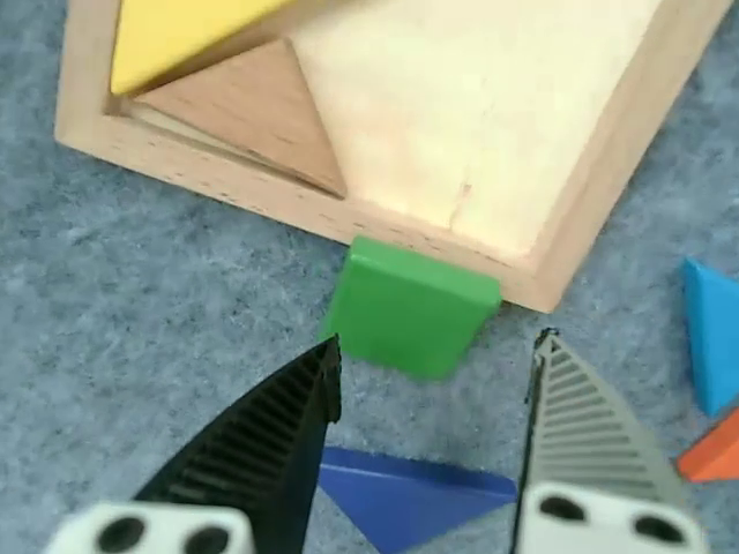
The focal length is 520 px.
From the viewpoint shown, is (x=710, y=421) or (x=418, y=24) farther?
(x=710, y=421)

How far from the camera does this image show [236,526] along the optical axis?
71 mm

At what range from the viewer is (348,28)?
0.367 ft

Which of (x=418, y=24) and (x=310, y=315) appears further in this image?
(x=310, y=315)

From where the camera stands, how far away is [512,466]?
6.31 inches

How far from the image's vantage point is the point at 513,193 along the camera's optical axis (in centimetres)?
12.4

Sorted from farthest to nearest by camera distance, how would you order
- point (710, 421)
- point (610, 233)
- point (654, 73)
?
point (710, 421)
point (610, 233)
point (654, 73)

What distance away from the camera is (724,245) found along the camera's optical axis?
0.130m

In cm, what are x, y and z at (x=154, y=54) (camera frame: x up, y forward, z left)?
(4.7, 10.9, 4.5)

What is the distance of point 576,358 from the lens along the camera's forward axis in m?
0.108

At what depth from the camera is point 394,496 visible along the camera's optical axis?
0.510 feet

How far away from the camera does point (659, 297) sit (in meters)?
0.136

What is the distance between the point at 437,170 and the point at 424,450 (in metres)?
0.086

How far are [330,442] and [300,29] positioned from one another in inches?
4.47

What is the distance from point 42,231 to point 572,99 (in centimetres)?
13.4

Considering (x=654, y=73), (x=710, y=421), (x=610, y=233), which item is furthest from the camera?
(x=710, y=421)

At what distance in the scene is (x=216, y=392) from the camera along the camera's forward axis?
0.154 m

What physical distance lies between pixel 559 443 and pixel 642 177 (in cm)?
7.2

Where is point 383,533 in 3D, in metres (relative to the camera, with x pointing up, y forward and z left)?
(-0.079, 0.162, -0.005)

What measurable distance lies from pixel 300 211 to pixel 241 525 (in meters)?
0.072

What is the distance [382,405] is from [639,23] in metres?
0.114

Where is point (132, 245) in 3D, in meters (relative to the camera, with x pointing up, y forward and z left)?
(0.009, 0.137, 0.062)

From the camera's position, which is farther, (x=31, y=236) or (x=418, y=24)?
(x=31, y=236)
